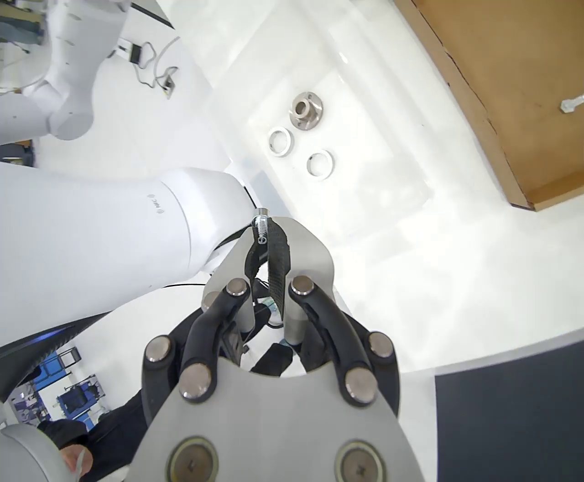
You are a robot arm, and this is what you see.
1. What is the distance between the point at (91, 143) and the point at (508, 277), measured point to point (feet)?
Approximately 10.2 ft
2. How far away from the viewer does the point at (121, 351) sit (feet)?
Approximately 8.3 ft
3. How far away from the viewer does the point at (130, 383) sit (feet)?
Approximately 8.6 ft
4. The point at (508, 277) vs the point at (80, 387): is the first one farther from the camera? Return a boolean.
False
5. Tell me the distance from the viewpoint to the point at (91, 143). (in feet)
Approximately 7.1 ft
